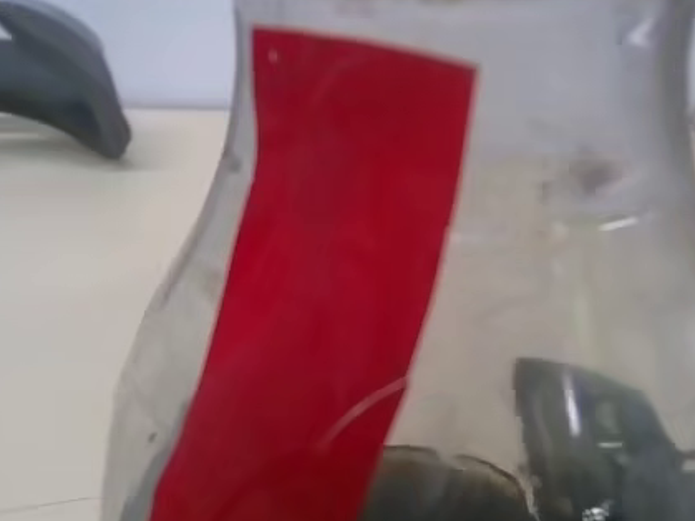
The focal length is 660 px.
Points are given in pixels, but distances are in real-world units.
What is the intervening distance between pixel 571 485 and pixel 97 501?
0.149 metres

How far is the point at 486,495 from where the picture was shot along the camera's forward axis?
3.66 inches

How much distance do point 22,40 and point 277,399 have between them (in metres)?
0.299

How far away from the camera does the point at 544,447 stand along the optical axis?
0.122 metres

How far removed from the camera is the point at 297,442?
11.2 centimetres

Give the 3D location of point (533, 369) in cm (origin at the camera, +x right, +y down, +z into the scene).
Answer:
(4.0, 2.3, 13.9)

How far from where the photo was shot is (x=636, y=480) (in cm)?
12.0

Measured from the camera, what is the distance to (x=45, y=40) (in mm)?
339

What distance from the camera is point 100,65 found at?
1.194 feet

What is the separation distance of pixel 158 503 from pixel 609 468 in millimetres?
83

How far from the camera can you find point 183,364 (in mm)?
151

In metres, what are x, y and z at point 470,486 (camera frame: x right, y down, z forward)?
(0.019, 0.035, 0.097)

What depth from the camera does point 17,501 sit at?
0.196m

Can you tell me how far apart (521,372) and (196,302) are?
0.264ft

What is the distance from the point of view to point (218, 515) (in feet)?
0.322

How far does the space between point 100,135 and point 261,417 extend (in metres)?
0.311

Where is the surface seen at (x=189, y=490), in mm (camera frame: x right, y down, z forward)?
(-26, 38, 105)
